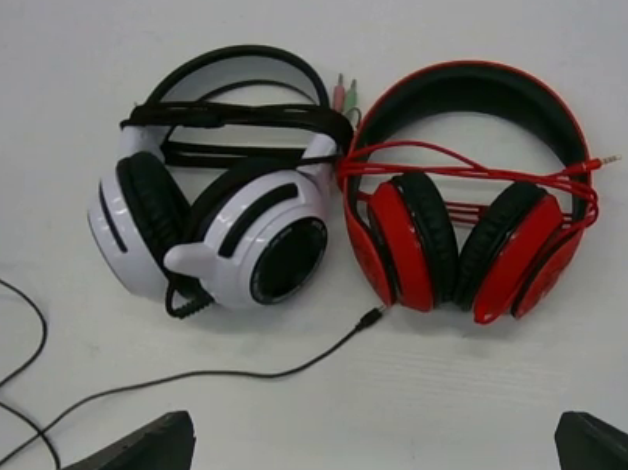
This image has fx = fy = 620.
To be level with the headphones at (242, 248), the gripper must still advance 186mm.
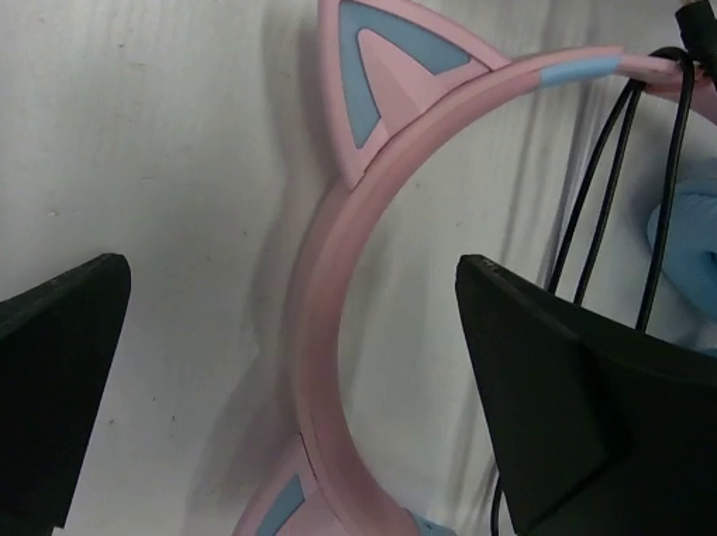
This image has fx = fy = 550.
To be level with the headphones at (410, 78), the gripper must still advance 27mm.
